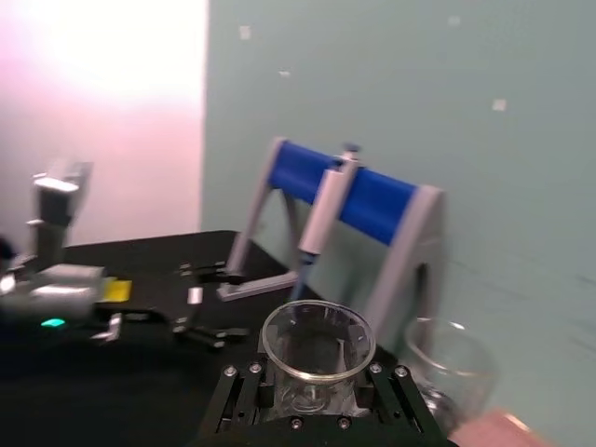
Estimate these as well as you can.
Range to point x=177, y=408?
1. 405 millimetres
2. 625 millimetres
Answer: 1.
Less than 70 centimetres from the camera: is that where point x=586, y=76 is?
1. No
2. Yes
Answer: 2.
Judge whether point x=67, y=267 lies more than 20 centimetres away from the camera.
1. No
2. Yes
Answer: 2.
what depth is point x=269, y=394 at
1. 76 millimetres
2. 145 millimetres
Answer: 2.
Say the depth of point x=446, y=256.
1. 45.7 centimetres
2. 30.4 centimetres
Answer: 1.
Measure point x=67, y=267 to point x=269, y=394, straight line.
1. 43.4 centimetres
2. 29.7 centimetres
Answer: 2.
